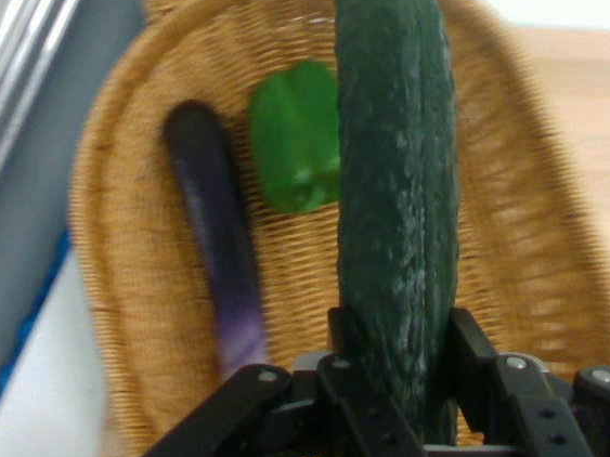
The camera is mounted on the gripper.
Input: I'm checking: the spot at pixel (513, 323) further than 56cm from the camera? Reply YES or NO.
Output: NO.
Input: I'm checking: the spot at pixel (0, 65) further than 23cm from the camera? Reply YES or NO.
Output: YES.
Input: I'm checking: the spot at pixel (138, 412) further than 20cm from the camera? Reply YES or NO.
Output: YES.
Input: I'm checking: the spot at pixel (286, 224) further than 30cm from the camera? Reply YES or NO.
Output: YES.
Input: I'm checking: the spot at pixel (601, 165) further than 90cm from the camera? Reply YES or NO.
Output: NO.
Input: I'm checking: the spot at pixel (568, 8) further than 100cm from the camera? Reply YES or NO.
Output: NO.
